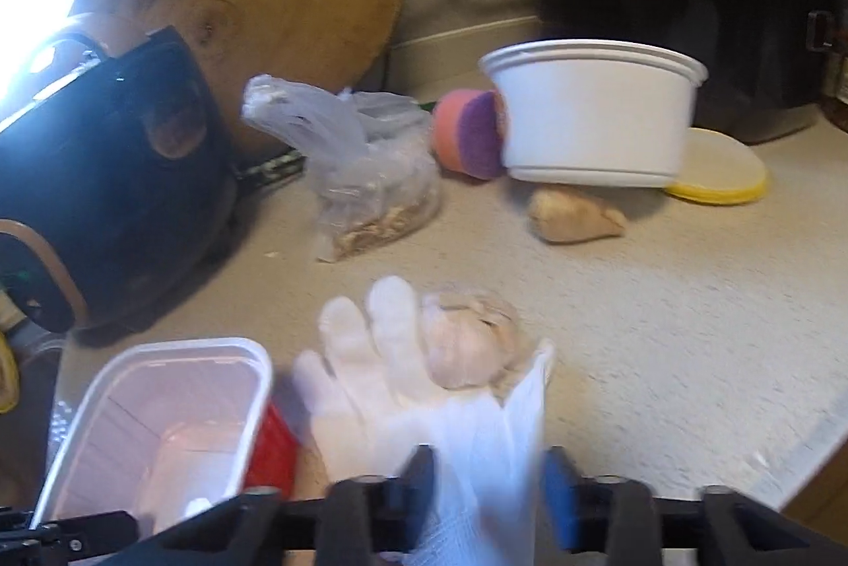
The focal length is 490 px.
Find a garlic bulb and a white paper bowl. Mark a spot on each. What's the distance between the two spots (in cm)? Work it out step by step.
Garlic bulb: pixel (469, 329), depth ≈ 21.4 cm
White paper bowl: pixel (594, 111), depth ≈ 23.9 cm
Gap across the image ≈ 13.4 cm
Depth gap = 23.9 - 21.4 = 2.5 cm
Total distance = √(gap across the image² + depth gap²) = √(13.4² + 2.5²) = 13.6 cm
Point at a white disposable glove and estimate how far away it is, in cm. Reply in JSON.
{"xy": [377, 404], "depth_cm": 19.7}
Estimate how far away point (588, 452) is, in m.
0.21
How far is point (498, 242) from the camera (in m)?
0.31
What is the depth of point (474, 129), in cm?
32.4
